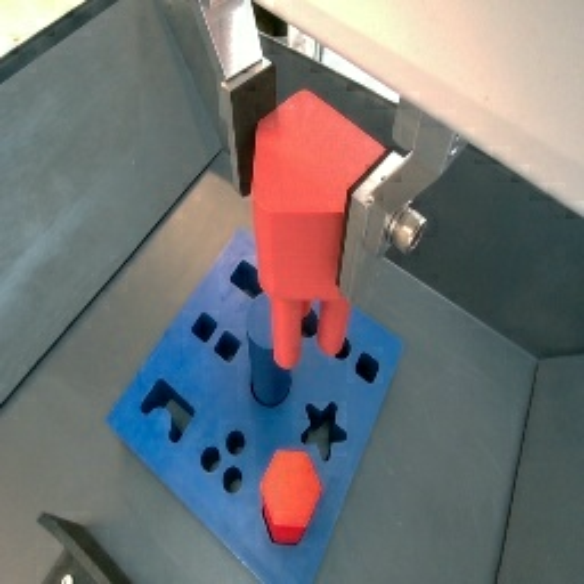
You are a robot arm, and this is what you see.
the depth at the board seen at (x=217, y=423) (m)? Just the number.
0.358
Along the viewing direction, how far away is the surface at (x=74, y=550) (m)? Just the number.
0.301
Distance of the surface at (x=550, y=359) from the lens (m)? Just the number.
0.429
